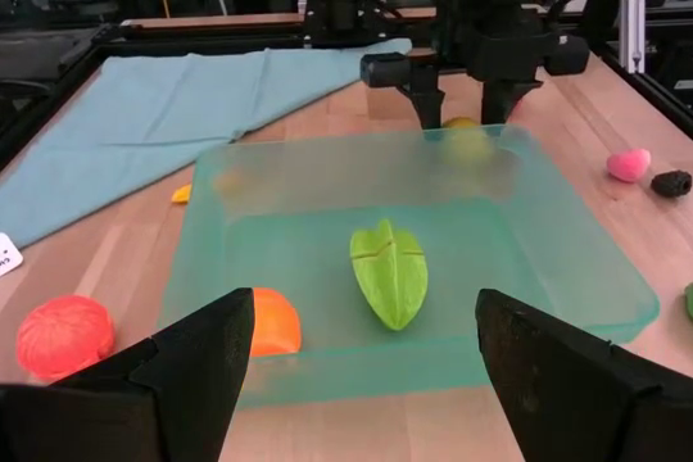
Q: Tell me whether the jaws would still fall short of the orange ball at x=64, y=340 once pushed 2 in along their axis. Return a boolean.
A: True
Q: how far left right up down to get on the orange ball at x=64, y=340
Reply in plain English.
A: The planar move that aligns the end effector with the orange ball at x=64, y=340 is 6.5 in to the left and 3.3 in down.
